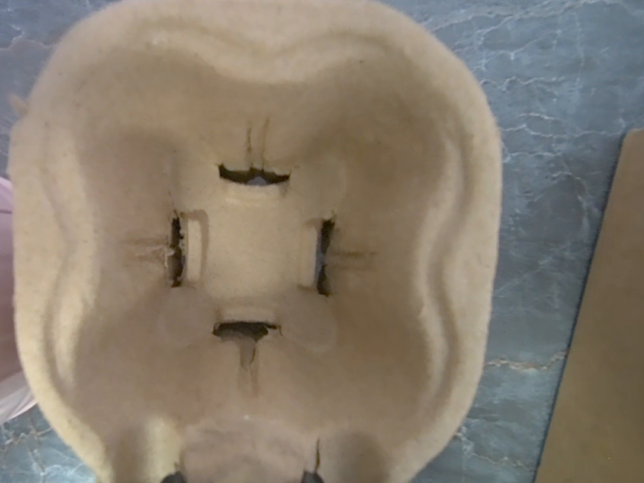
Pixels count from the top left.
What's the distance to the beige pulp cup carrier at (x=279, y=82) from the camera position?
9.1 cm.
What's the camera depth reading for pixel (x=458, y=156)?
9.6 cm.
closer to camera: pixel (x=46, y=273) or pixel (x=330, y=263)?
Pixel (x=46, y=273).
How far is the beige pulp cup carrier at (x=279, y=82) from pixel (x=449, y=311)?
6.0 cm.
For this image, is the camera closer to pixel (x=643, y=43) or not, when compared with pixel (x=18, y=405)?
No.
